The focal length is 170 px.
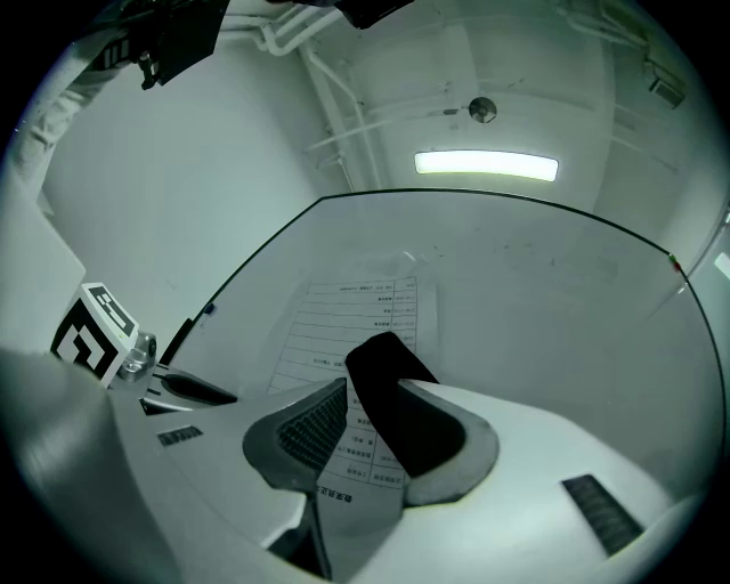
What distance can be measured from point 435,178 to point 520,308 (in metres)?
2.187

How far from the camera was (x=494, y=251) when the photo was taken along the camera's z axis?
221 millimetres

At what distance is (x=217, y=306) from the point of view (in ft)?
1.042

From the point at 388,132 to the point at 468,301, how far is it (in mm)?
2352

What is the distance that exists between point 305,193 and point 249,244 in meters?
0.878

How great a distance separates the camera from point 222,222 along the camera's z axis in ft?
3.551

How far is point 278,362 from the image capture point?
18.9 cm

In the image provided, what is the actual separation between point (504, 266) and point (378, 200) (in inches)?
14.42

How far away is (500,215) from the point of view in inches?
10.94

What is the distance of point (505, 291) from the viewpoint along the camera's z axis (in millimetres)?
176

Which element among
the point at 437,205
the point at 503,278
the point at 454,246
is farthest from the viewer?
the point at 437,205

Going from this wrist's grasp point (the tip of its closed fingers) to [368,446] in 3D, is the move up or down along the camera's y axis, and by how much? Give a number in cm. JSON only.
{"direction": "down", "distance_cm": 7.6}

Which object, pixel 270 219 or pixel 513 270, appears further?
pixel 270 219

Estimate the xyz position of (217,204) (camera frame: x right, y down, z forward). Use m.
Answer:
(-1.194, -0.695, 1.009)

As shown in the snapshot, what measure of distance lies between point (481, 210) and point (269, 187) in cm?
180.7

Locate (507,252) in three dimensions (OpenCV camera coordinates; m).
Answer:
(0.207, -0.060, 0.214)

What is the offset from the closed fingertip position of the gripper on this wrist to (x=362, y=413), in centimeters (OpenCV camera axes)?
(0.1, 5.5, 2.9)

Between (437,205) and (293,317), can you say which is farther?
(437,205)

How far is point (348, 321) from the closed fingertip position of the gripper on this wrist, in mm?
101

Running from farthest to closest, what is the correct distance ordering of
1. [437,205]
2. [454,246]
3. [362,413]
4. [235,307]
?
[437,205] > [235,307] > [454,246] > [362,413]

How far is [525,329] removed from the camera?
5.60 inches

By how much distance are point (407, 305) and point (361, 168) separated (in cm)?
235.2

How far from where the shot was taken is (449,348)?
155 mm

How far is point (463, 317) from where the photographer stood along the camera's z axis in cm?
17.2

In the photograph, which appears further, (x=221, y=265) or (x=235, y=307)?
(x=221, y=265)

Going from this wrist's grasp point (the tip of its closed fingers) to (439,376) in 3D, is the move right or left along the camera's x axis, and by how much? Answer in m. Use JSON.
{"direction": "right", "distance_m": 0.071}

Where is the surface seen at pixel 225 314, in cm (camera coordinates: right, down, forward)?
(-28.9, 4.3, 28.7)
